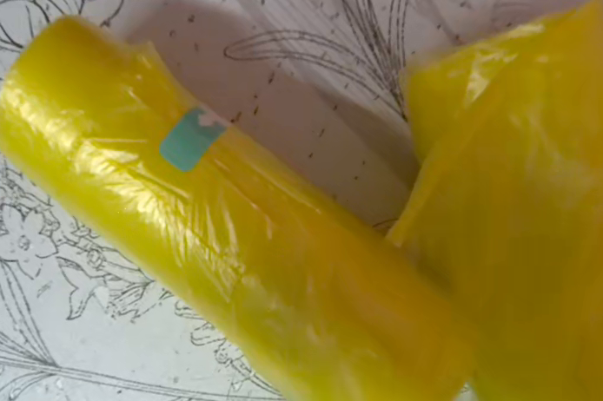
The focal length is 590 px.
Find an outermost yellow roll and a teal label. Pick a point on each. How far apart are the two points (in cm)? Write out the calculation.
Outermost yellow roll: pixel (345, 329), depth ≈ 14.8 cm
Teal label: pixel (188, 141), depth ≈ 15.1 cm
Offset in the image plane ≈ 6.0 cm
Depth offset = 15.1 − 14.8 = 0.3 cm
Straight-line distance = √(offset in the image plane² + depth offset²) = √(6.0² + 0.3²) = 6.0 cm
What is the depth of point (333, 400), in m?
0.15
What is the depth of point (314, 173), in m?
0.20
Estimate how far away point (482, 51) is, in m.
0.15
